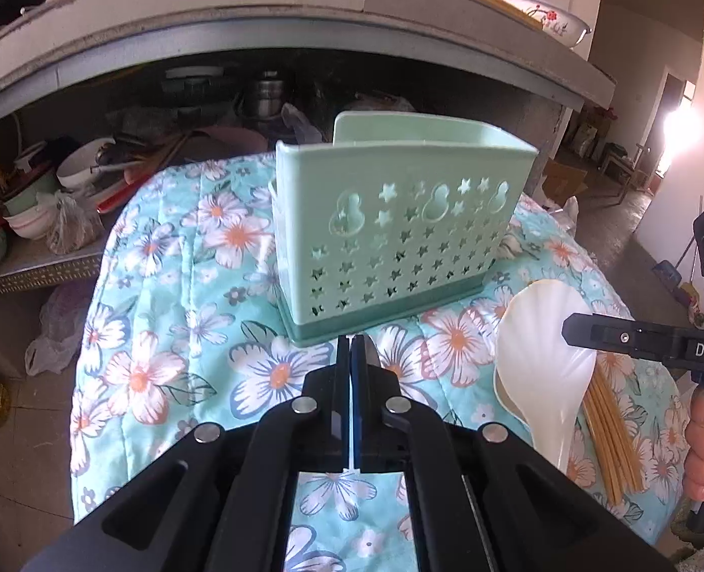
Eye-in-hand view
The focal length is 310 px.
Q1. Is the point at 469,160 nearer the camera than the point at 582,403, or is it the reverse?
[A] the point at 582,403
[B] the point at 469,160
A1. [B] the point at 469,160

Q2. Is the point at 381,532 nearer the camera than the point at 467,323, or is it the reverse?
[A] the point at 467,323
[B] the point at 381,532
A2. [B] the point at 381,532

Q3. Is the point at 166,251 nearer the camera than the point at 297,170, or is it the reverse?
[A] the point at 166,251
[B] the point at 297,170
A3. [B] the point at 297,170

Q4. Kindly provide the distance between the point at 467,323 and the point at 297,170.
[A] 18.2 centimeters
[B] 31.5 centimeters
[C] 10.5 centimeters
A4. [A] 18.2 centimeters

